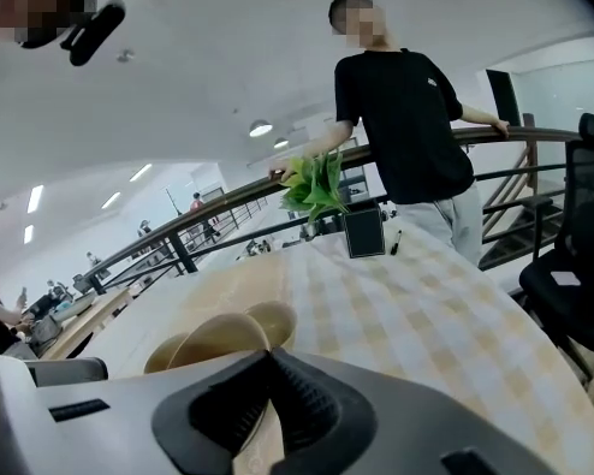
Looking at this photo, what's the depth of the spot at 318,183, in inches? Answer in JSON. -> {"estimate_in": 13.9}
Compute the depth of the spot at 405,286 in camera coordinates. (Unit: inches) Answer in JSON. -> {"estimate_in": 12.1}
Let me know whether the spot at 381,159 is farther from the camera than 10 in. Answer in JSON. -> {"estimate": true}
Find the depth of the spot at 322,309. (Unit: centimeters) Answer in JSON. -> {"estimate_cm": 31.8}
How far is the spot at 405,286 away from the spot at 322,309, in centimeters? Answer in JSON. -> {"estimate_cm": 15.9}
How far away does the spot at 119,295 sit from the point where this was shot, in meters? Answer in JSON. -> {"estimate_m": 0.897}
